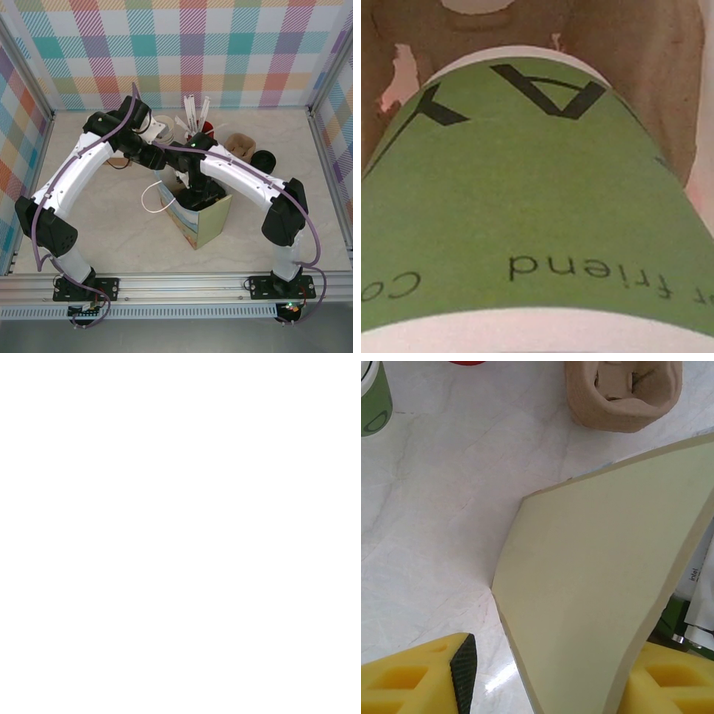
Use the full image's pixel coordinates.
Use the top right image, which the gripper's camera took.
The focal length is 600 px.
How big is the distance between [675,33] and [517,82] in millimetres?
102

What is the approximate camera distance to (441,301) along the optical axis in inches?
2.46

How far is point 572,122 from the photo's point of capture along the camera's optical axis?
0.326 feet

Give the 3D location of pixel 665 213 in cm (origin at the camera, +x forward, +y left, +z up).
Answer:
(8.6, -1.8, -0.5)

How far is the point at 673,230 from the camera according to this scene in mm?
82

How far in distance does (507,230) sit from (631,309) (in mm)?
18

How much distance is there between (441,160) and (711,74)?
0.165 m

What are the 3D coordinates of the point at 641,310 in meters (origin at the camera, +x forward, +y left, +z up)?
(0.064, -0.011, -0.014)

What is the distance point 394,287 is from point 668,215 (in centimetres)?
4.0

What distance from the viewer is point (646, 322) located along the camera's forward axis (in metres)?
0.062

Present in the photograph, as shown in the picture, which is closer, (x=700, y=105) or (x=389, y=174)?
(x=389, y=174)

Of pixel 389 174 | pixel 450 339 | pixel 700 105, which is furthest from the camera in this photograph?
pixel 700 105

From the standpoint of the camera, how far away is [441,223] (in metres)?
0.075

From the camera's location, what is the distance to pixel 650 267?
71 mm

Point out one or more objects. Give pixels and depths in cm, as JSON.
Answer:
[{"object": "takeout coffee cup", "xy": [521, 270], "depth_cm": 6.6}]

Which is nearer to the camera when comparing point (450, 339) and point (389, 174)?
point (450, 339)

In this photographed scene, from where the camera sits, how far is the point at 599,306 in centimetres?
6.3

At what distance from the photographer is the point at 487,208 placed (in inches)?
3.02
